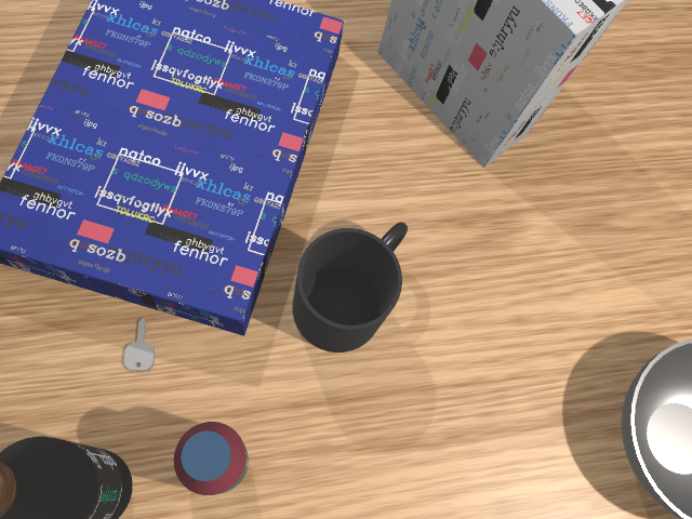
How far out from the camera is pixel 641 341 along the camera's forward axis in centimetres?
60.8

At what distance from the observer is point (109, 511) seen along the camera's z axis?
0.46 meters

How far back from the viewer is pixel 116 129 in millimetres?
556

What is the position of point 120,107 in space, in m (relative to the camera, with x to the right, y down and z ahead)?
(-0.185, -0.125, 0.562)

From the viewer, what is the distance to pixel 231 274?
1.737 ft

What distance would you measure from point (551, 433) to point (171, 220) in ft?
1.17

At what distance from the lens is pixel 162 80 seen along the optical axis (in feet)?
1.89

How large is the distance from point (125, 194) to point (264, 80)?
0.498ft

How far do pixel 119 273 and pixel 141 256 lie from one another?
20mm

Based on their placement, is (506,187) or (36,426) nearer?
(36,426)

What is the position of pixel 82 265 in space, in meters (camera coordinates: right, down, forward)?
(-0.199, 0.004, 0.518)

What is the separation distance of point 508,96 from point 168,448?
387mm

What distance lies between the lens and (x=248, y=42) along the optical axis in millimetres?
595

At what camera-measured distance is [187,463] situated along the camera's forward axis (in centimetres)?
42.4

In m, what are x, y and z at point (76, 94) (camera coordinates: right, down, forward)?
(-0.221, -0.135, 0.562)

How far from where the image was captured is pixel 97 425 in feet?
1.75

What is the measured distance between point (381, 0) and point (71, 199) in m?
0.36

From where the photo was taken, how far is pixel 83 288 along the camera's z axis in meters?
0.56

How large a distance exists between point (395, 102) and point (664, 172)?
0.890 ft
